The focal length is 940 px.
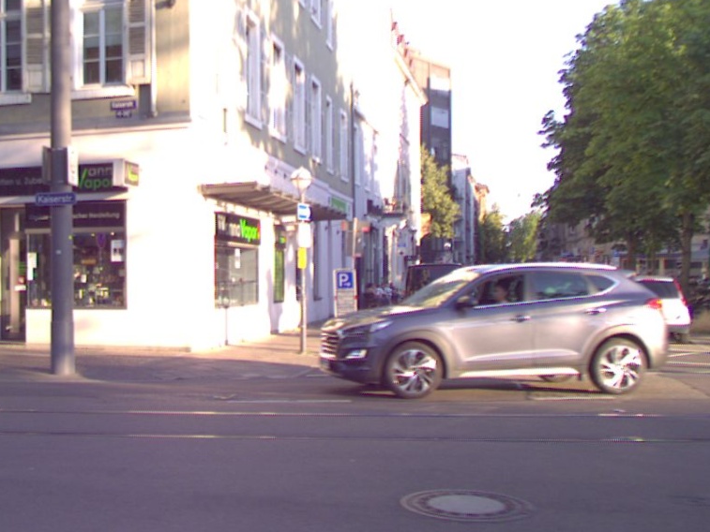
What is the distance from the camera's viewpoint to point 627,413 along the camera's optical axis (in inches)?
431

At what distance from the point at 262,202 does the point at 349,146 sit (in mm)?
17923

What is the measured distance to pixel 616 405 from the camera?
11.9 meters

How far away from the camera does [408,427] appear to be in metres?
9.60

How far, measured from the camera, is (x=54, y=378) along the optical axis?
1435 cm

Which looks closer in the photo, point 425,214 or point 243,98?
point 243,98

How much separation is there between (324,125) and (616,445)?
2445 cm

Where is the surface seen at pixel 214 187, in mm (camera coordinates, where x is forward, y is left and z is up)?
(19634, 3007, 1611)

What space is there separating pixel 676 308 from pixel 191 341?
30.1ft

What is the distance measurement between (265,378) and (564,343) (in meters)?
4.90

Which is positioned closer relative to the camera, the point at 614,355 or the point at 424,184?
the point at 614,355

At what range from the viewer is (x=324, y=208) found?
25831 millimetres

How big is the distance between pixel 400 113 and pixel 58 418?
1857 inches

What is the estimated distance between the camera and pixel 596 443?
879 cm

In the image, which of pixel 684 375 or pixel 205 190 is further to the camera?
pixel 205 190

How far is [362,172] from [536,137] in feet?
43.2

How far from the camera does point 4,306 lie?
779 inches

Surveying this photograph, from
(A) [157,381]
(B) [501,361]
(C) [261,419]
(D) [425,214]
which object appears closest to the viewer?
(C) [261,419]

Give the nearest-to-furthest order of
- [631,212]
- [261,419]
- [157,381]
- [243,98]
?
[261,419]
[157,381]
[243,98]
[631,212]

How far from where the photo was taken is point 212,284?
19634 mm

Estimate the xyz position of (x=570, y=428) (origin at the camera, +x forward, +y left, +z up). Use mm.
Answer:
(9628, -2053, -1548)

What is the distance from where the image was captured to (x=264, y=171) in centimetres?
2395

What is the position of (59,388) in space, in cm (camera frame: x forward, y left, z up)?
(1338, 438, -177)
